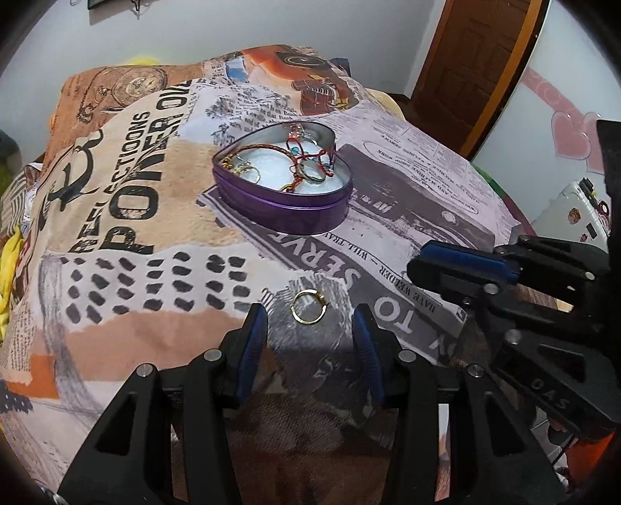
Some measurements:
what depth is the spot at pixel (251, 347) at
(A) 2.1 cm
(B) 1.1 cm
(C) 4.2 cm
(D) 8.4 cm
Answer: (D) 8.4 cm
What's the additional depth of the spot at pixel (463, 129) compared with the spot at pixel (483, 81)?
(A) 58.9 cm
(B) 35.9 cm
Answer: (B) 35.9 cm
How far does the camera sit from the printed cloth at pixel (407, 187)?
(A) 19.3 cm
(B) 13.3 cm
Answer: (A) 19.3 cm
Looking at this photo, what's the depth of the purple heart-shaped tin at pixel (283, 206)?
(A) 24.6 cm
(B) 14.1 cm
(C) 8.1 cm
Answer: (B) 14.1 cm
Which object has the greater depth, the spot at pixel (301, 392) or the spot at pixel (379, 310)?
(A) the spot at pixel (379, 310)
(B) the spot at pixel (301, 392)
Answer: (A) the spot at pixel (379, 310)
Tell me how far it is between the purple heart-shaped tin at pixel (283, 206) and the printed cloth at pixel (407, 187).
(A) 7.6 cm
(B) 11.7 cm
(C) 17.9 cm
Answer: (B) 11.7 cm
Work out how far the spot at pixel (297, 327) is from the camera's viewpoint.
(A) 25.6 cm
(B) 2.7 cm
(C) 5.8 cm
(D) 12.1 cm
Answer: (D) 12.1 cm
